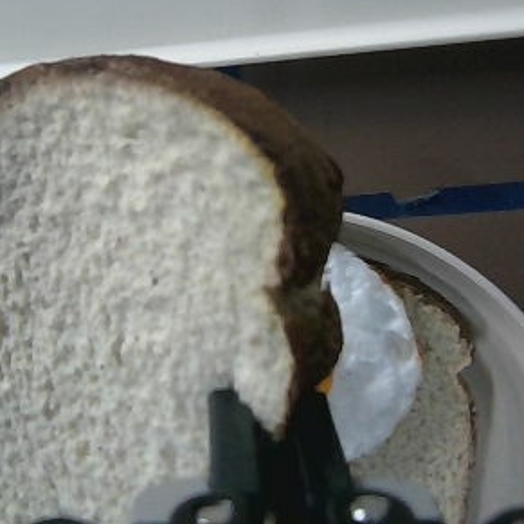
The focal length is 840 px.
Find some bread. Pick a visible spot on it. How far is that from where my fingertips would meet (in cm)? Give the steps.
Where the fingertips would meet: at (267, 442), depth: about 16.0 cm
Bread: at (152, 216), depth: about 15.9 cm
Forward = object depth - fingertip depth = 15.9 - 16.0 = -0.1 cm
Right of the fingertips: about -2.2 cm
Down from the fingertips: about -4.3 cm
Distance = sqrt(forward^2 + right^2 + down^2) = sqrt((-0.1)^2 + (-2.2)^2 + (-4.3)^2) = 4.8 cm
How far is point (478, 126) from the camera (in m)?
0.290
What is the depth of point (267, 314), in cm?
14.6
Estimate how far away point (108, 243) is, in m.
0.167
